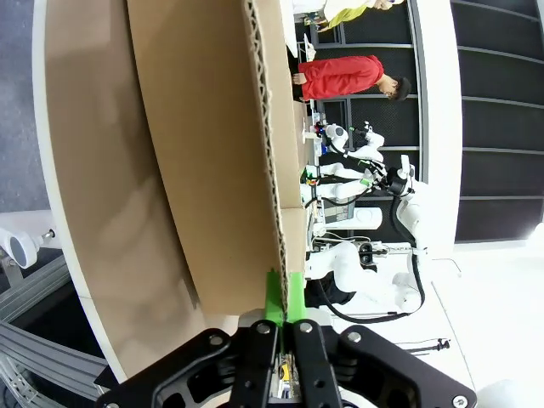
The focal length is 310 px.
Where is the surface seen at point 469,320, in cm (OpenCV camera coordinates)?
(250.2, 140.8, 315.0)

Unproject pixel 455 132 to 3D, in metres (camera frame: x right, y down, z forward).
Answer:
(2.838, -1.183, 4.079)

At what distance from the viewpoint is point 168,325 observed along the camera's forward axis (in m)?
0.259

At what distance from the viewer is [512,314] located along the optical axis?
295.6cm

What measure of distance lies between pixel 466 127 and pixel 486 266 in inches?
88.30

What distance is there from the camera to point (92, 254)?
0.175 m

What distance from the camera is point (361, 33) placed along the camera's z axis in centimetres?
407.6

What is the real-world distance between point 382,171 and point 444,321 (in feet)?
10.488

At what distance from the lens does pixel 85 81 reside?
0.165 meters

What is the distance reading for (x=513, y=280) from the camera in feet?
11.626

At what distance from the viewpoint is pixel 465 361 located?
2.582 meters

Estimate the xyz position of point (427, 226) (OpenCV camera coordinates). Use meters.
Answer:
(0.559, 0.064, 1.012)

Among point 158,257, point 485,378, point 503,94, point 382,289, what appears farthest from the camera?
point 503,94

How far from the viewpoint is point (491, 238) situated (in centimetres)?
456.2

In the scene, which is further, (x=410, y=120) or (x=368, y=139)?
(x=410, y=120)

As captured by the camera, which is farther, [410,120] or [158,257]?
[410,120]

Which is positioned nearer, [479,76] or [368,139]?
[368,139]

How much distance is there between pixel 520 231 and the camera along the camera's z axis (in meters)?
4.391

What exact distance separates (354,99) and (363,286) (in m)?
3.816

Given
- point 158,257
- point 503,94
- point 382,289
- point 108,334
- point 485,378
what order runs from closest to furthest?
point 108,334
point 158,257
point 382,289
point 485,378
point 503,94

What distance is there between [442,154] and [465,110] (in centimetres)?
81.7

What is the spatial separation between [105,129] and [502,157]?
557.3cm

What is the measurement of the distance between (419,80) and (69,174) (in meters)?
4.966
